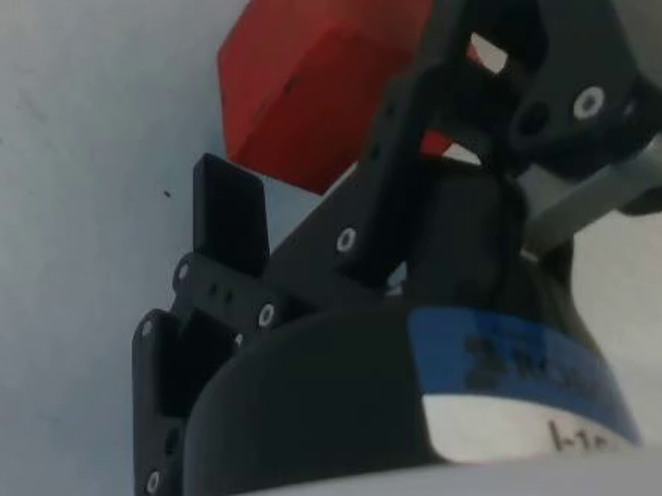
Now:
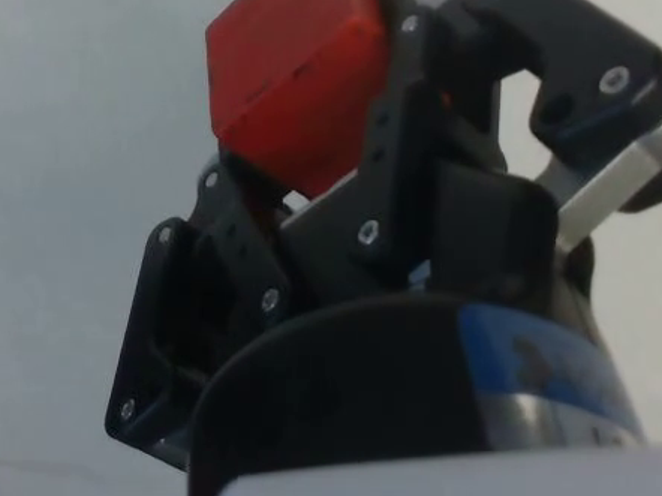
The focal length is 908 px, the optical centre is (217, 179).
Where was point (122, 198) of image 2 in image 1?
out of view
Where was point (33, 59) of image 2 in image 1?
out of view
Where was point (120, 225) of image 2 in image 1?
out of view
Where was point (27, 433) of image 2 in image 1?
out of view
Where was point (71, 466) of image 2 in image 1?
out of view
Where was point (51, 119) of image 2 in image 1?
out of view
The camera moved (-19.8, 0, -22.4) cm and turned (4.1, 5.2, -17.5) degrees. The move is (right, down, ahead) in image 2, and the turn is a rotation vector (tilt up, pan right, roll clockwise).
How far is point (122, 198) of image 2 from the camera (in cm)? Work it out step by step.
In image 1: out of view, so can't triangulate
Estimated depth ≈ 54.2 cm
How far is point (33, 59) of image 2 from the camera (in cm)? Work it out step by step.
In image 1: out of view, so can't triangulate
Estimated depth ≈ 48.7 cm
